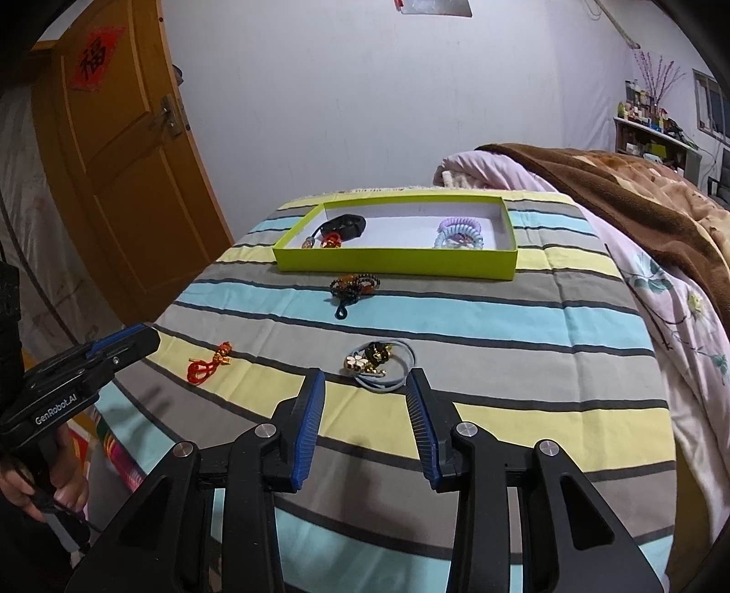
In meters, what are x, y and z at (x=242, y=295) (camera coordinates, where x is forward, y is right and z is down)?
(0.326, -0.148, -0.014)

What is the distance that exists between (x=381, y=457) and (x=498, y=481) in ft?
0.374

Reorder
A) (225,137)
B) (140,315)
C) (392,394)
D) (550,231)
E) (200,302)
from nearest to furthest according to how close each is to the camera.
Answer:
1. (392,394)
2. (550,231)
3. (200,302)
4. (225,137)
5. (140,315)

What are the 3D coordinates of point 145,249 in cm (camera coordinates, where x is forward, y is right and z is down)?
(102.2, -103.1, -27.1)

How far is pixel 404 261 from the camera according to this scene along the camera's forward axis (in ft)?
0.908

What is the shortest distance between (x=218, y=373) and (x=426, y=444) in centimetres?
22.2

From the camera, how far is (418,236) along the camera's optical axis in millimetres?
344

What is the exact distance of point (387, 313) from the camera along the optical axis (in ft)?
0.830

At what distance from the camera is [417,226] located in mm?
365

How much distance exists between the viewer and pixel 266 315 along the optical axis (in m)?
0.285

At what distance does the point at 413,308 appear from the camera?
0.822 ft

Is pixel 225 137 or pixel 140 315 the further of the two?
pixel 140 315

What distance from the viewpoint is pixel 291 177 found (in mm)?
1246

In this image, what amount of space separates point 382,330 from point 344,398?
2.78 inches

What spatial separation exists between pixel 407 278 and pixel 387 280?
2.1 centimetres

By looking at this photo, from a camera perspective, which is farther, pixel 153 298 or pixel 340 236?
pixel 153 298

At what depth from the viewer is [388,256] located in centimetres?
27.9

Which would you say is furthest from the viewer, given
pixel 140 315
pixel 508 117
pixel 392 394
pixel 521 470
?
pixel 140 315

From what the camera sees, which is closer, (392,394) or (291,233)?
(392,394)

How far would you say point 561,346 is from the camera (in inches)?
7.07

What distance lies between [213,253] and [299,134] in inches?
26.61

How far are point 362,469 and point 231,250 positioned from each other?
42.2cm

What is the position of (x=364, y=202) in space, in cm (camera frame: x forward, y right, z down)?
(40.8, 0.3, -15.9)
